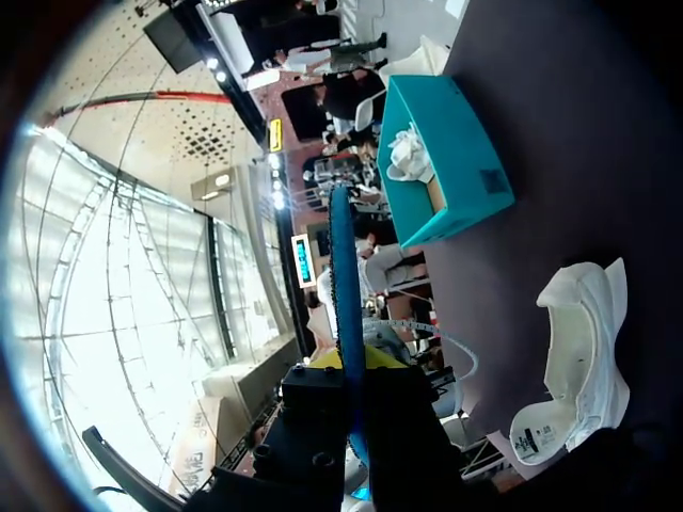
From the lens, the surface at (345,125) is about 99.8 in away.
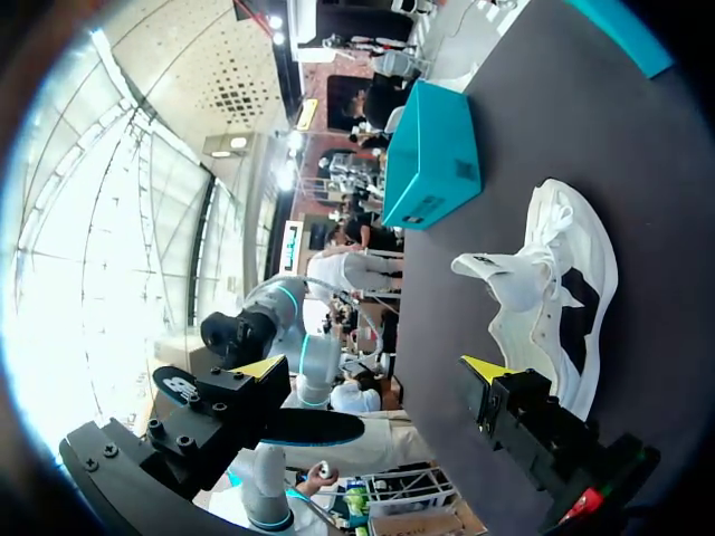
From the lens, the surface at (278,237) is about 252.5 in away.
